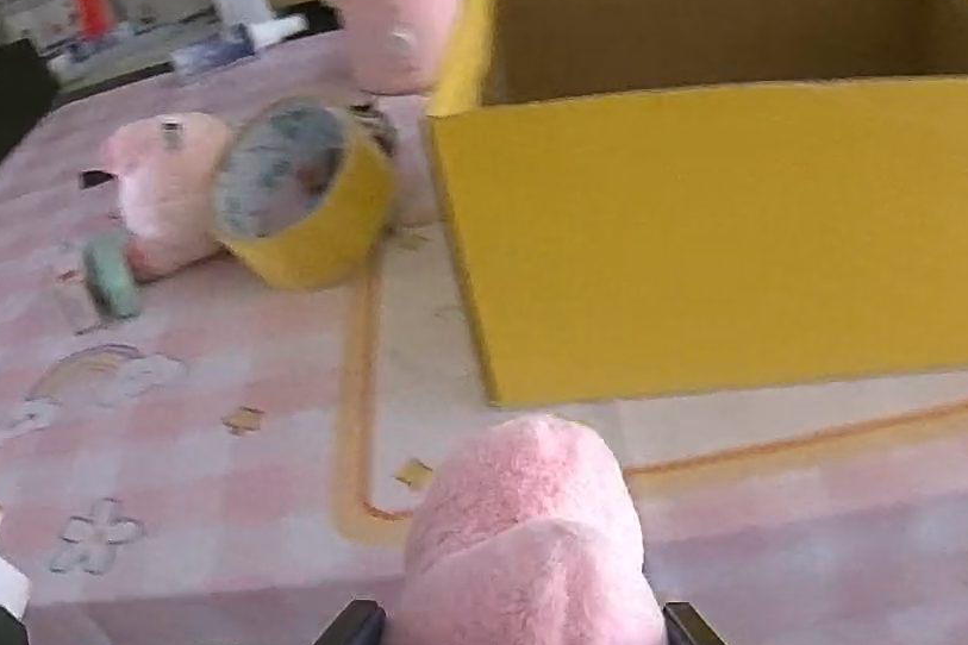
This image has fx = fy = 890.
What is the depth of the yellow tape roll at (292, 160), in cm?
41.7
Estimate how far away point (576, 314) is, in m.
0.30
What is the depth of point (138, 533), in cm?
31.4
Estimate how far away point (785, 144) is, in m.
0.25
